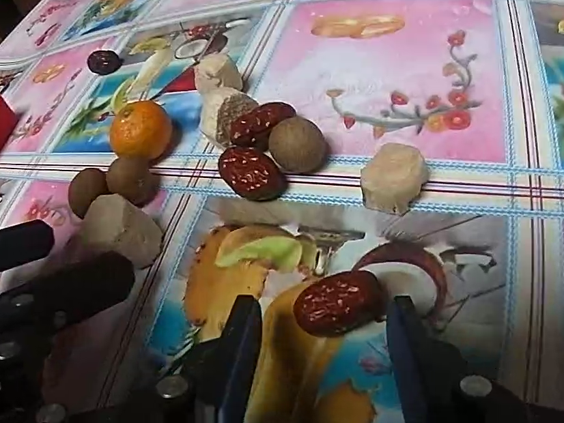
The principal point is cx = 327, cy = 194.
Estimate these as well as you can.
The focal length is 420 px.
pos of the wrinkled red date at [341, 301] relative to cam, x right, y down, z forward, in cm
(0.5, 3.1, 12.3)

